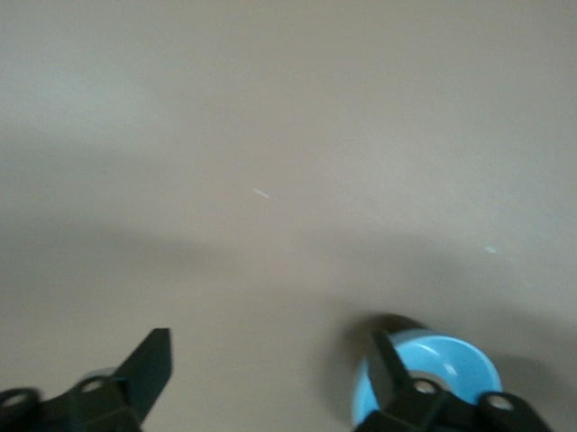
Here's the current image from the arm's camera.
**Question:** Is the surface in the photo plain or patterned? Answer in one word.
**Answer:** Plain

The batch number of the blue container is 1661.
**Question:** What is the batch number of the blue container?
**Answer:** Batch number 1661

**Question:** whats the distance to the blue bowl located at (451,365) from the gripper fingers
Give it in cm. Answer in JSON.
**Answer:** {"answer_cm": 23.1}

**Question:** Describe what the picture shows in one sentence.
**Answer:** Two black gripper fingers are seen over a pale, smooth surface, with a light blue bowl or cup partly behind the right one.

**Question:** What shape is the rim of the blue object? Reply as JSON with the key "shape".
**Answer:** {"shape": "round"}

